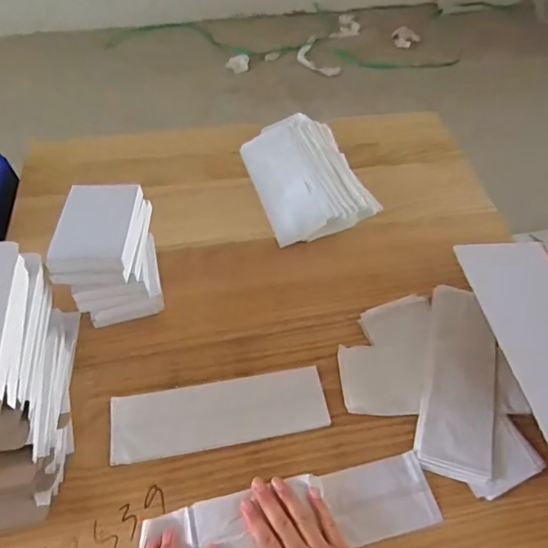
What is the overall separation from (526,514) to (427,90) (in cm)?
177.6

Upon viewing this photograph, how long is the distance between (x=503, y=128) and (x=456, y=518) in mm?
1641

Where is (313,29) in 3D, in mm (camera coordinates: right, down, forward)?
(179, -1101, 2217)

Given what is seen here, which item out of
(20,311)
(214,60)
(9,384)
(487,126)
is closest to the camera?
(9,384)

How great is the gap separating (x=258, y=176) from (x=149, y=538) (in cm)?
55.6

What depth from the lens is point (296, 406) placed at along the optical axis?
0.573m

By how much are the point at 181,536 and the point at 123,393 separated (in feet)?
0.590

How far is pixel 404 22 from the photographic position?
2.329 metres

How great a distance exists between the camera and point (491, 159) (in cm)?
174.4

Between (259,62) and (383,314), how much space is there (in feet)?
5.438

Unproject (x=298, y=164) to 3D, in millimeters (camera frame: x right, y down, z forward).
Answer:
(42, -184, 827)

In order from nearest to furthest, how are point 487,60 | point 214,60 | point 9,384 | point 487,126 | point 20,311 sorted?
point 9,384
point 20,311
point 487,126
point 214,60
point 487,60

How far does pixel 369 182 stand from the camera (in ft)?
2.732

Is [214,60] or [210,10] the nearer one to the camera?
[214,60]

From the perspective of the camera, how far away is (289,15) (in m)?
2.279

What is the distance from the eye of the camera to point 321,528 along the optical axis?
1.612ft

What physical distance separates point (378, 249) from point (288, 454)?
0.334m

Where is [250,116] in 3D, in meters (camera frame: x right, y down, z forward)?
(-0.082, -0.554, 1.730)

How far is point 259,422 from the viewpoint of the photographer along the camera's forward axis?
1.850ft

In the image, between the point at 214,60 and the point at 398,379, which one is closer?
the point at 398,379

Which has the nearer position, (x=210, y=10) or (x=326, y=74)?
(x=326, y=74)

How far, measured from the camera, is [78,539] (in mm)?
497

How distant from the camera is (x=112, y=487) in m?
0.526
